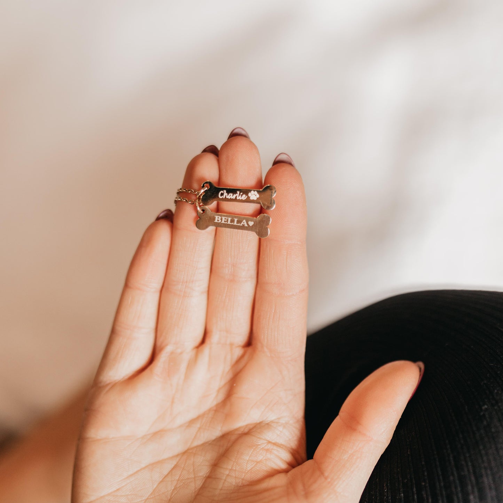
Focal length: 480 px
What's the camera's distance to the bone-shaped pendant at (239,195)? 0.169 m
length the bone-shaped pendant at (239,195) please 0.025 m
